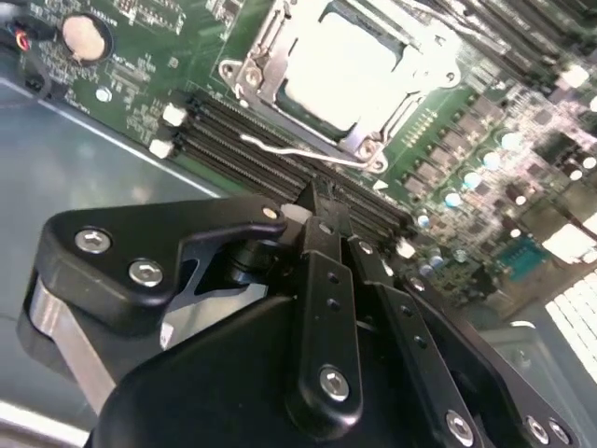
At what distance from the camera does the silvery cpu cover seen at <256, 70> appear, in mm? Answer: 178 millimetres
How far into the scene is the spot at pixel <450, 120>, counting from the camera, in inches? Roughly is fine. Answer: 7 inches
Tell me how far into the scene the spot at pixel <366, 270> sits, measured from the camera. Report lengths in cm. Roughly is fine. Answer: 11 centimetres
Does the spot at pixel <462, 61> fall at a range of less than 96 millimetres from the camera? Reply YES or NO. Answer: NO
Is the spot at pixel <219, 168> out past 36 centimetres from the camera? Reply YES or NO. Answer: NO
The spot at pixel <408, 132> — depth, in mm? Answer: 195 millimetres
